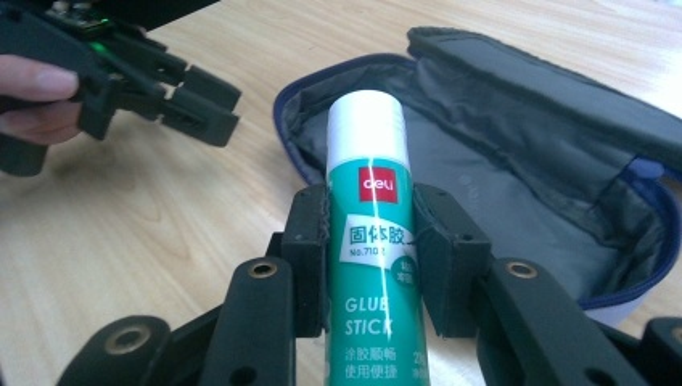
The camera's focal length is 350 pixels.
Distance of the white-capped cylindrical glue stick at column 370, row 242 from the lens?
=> 8.7 cm
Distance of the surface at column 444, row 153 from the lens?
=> 23.5 cm
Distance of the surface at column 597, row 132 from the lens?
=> 19.1 cm
